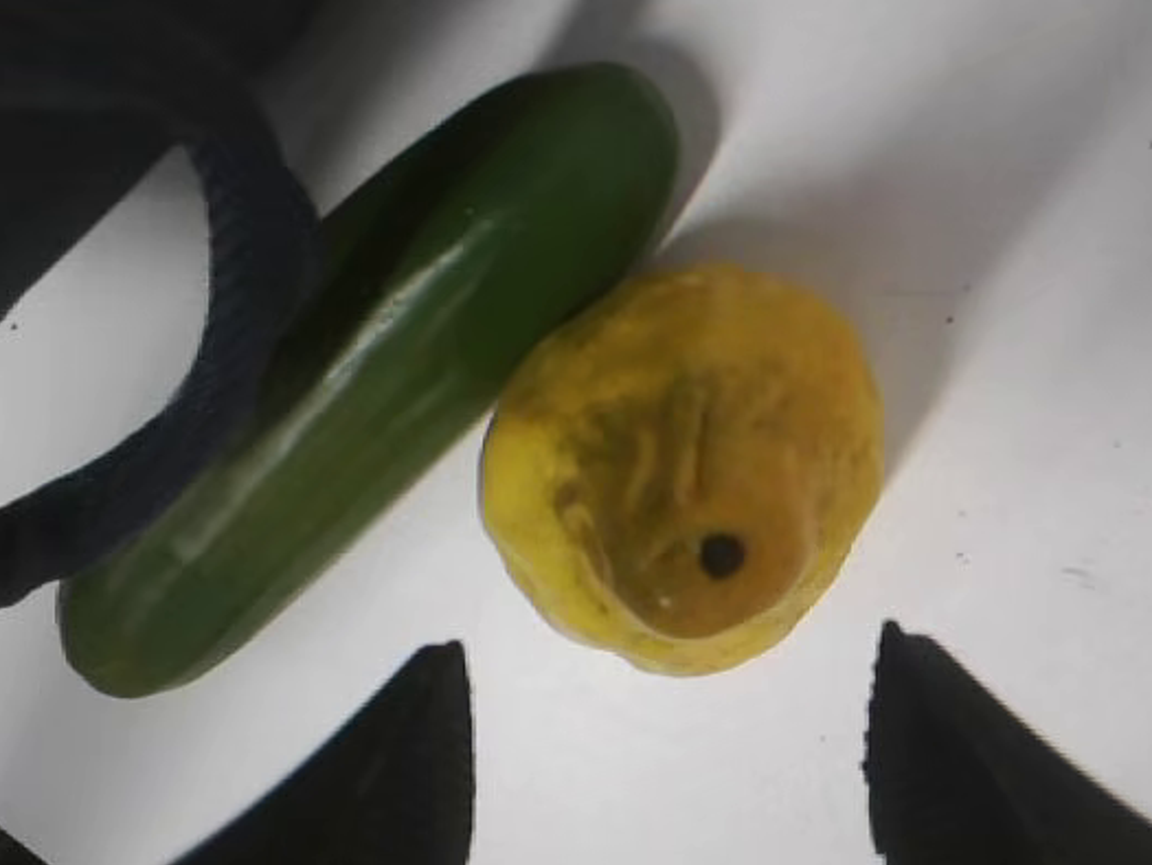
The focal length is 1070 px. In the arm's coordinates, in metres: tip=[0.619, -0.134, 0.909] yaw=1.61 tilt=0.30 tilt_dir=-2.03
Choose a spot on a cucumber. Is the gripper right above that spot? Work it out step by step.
Cucumber: at (376, 365)
Going straight down, the gripper lands at: (727, 587)
Error right in the image ≈ -0.070 m
Error up in the image ≈ 0.023 m
Image right, in the arm's axes = (cos(yaw), sin(yaw)) = (cos(1.61), sin(1.61)) = (-0.039, 0.999)
Image up, in the arm's axes = (-sin(yaw), cos(yaw)) = (-0.999, -0.039)
Move = error right × image right + error up × image up = -0.070 × (-0.039, 0.999) + 0.023 × (-0.999, -0.039) = (-0.020, -0.071) m
New position = tip + move = (0.619, -0.134) + (-0.020, -0.071) = (0.599, -0.205) m
Length of the move = √((-0.020)² + (-0.071)²) = 0.074 m
Lined up (within 0.02 m)? 0.074 ≥ 0.02, so no
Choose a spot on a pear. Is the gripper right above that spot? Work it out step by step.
Pear: at (687, 462)
Going straight down, the gripper lands at: (727, 587)
Error right in the image ≈ -0.008 m
Error up in the image ≈ 0.015 m
Image right, in the arm's axes = (cos(yaw), sin(yaw)) = (cos(1.61), sin(1.61)) = (-0.039, 0.999)
Image up, in the arm's axes = (-sin(yaw), cos(yaw)) = (-0.999, -0.039)
Move = error right × image right + error up × image up = -0.008 × (-0.039, 0.999) + 0.015 × (-0.999, -0.039) = (-0.015, -0.009) m
New position = tip + move = (0.619, -0.134) + (-0.015, -0.009) = (0.604, -0.143) m
Length of the move = √((-0.015)² + (-0.009)²) = 0.017 m
Lined up (within 0.02 m)? 0.017 < 0.02, so yes
